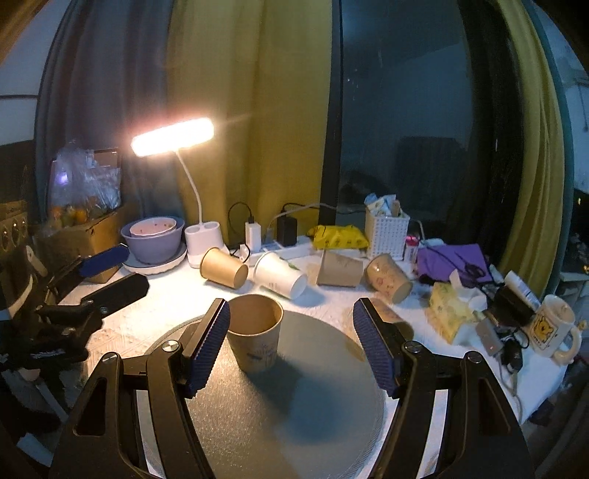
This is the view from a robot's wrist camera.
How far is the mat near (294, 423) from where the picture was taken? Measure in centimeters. Estimated at 18.1 cm.
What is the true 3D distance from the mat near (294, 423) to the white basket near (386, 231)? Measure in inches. Somewhere around 17.6 in.
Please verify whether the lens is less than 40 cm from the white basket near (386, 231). No
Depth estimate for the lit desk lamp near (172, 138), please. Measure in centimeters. Close to 32.3 cm.
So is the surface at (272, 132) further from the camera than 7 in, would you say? Yes
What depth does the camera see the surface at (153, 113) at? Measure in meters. 0.399 m.
